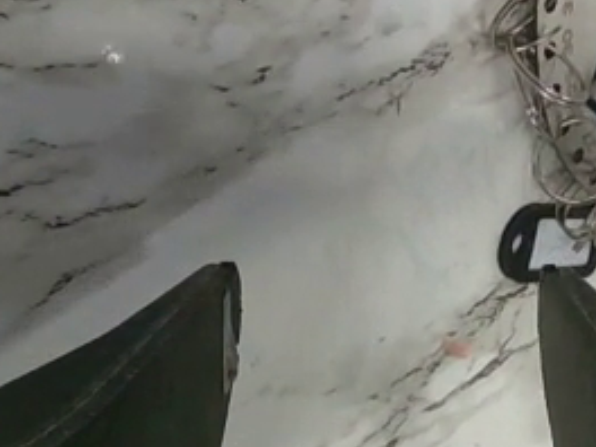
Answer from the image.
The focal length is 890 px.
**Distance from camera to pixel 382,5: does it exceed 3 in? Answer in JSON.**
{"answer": true}

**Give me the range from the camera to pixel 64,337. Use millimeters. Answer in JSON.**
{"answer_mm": 161}

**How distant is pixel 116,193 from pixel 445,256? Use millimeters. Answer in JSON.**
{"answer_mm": 91}

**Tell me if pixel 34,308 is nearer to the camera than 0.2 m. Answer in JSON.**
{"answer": true}

